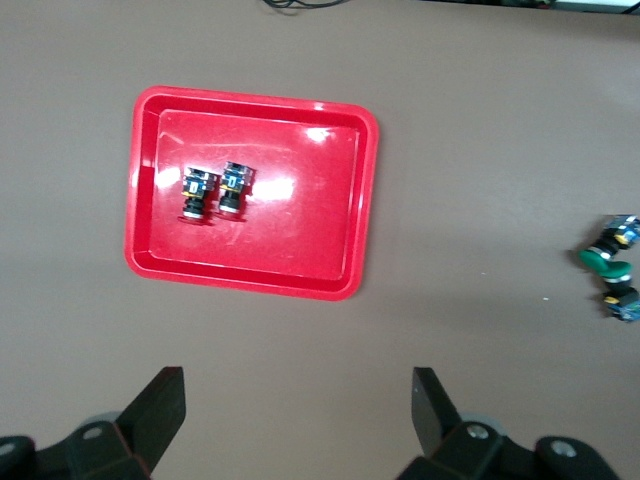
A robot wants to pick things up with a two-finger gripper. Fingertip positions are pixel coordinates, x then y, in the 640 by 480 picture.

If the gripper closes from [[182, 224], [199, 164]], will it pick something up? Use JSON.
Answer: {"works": true}

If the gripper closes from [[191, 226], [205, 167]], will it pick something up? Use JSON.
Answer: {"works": true}

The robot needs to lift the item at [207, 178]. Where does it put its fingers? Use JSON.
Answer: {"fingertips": [[192, 166], [205, 227]]}

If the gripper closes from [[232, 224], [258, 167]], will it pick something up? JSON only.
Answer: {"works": true}

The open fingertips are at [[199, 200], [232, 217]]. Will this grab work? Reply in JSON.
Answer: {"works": false, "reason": "finger_hits_object"}

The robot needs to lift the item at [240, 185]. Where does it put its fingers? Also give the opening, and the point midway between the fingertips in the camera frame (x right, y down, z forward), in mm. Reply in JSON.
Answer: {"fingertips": [[217, 187], [257, 190]], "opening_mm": 57, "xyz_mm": [-120, -78, 545]}

